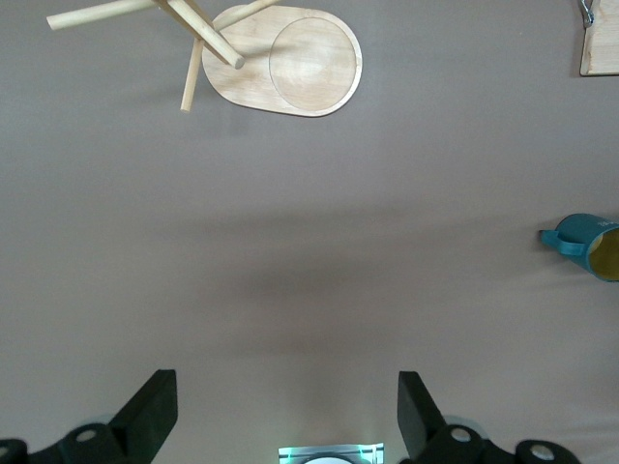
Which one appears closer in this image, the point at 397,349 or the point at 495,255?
the point at 495,255

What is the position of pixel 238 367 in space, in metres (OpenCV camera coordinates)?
(-0.126, 0.224, 0.637)

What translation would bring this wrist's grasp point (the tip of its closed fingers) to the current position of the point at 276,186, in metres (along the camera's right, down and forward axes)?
(-0.043, -0.137, 0.392)

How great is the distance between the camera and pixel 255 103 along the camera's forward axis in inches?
20.54

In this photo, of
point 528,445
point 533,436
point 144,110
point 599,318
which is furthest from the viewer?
point 533,436

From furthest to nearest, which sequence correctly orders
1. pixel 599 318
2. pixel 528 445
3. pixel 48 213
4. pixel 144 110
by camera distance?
pixel 599 318, pixel 48 213, pixel 144 110, pixel 528 445

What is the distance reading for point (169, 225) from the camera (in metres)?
0.567

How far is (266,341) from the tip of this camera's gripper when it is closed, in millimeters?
479

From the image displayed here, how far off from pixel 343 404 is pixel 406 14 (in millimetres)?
623

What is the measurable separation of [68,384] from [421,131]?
2.330 ft

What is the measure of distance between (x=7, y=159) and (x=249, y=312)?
0.416m

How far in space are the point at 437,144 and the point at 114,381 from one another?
0.654 metres

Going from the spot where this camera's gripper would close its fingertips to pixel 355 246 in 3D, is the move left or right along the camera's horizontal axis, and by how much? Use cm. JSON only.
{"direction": "right", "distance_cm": 7.7}

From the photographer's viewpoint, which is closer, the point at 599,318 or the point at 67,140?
the point at 67,140

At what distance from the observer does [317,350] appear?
0.632 m

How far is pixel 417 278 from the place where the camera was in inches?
23.67

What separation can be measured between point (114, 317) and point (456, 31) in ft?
2.193

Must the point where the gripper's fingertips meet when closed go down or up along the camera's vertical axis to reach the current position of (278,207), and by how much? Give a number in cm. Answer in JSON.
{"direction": "up", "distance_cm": 10.6}

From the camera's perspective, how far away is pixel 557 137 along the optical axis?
54.8cm

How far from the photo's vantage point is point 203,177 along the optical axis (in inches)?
21.64

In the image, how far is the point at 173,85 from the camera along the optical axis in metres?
0.515

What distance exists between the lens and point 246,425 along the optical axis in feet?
2.197

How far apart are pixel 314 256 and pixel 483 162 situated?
0.948ft

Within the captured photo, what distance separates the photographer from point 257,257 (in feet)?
1.918

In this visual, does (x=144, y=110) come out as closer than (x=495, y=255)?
Yes

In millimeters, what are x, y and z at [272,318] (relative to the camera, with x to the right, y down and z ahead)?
(-66, 135, 614)

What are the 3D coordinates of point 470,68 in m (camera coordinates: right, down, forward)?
(0.221, -0.235, 0.519)
